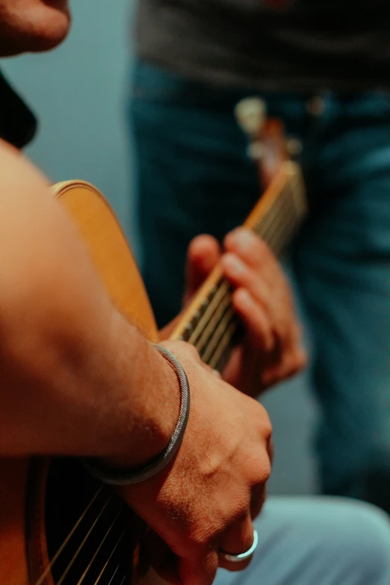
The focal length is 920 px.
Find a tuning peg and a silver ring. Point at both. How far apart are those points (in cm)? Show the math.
Tuning peg: pixel (250, 116), depth ≈ 74.9 cm
Silver ring: pixel (242, 554), depth ≈ 47.9 cm
Offset in the image plane ≈ 28.1 cm
Depth offset = 74.9 − 47.9 = 27.0 cm
Total distance = √(offset in the image plane² + depth offset²) = √(28.1² + 27.0²) = 39.0 cm
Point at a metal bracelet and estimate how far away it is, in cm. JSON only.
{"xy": [165, 454], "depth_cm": 43.0}
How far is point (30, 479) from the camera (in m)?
0.427
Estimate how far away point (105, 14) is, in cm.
95.0
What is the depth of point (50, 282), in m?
0.374
